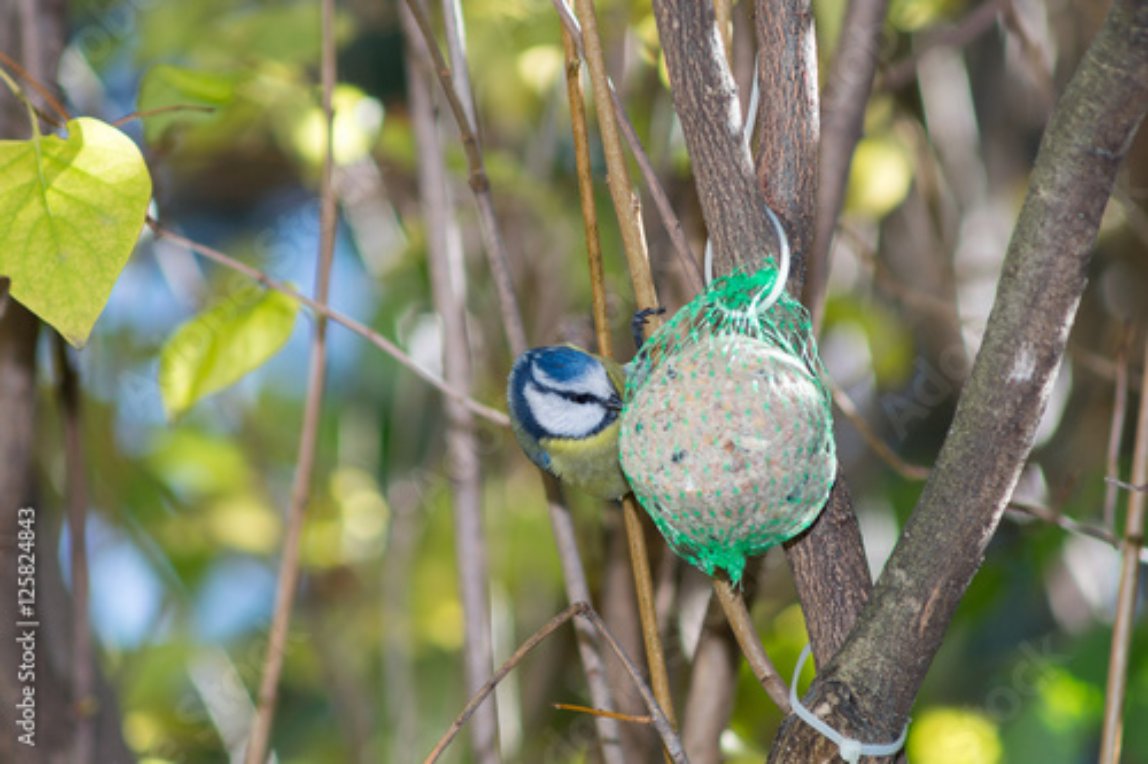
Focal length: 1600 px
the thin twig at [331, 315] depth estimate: 47.1 cm.
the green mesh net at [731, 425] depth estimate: 40.9 cm.
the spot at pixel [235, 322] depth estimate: 48.1 cm.
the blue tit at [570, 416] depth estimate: 54.4 cm.
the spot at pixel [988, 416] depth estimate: 37.8 cm.
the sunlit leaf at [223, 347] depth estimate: 47.9 cm.
